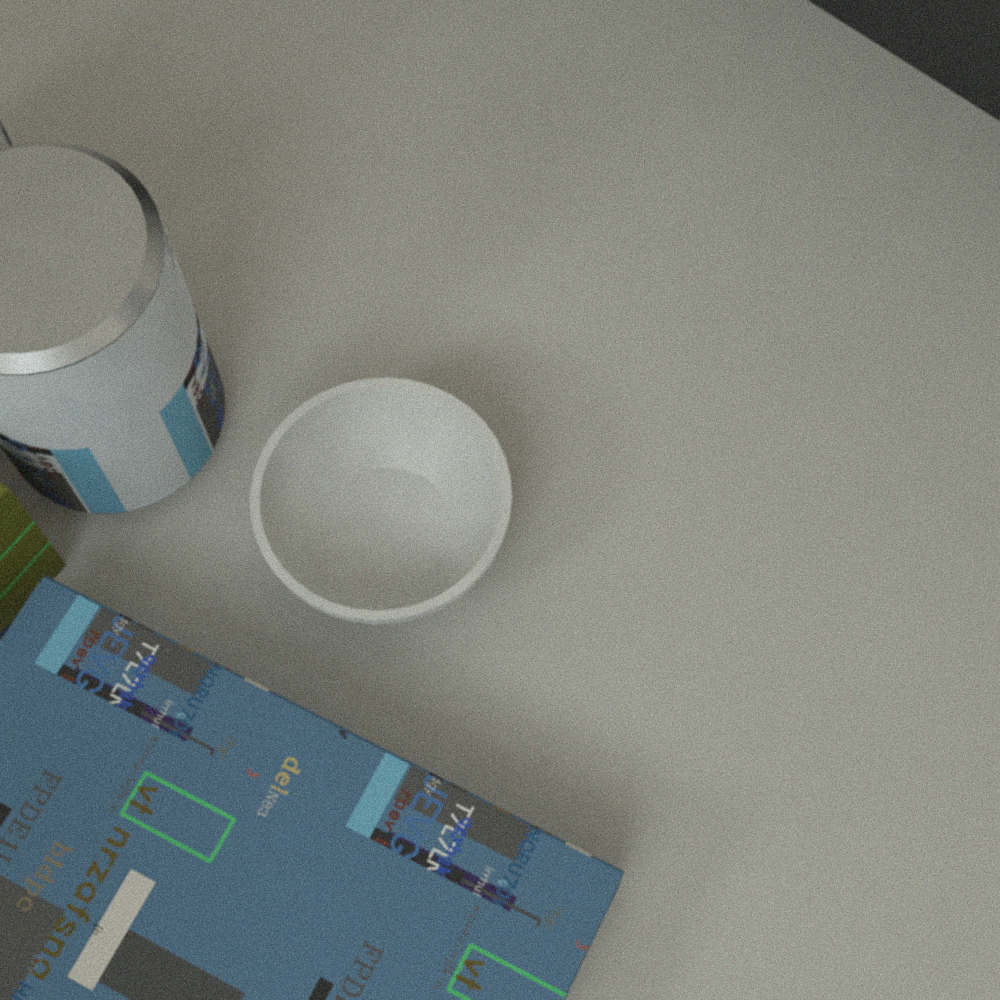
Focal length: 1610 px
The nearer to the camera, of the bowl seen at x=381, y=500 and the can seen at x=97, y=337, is the can.
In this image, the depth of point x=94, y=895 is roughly 453 mm.
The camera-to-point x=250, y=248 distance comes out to 569 mm.
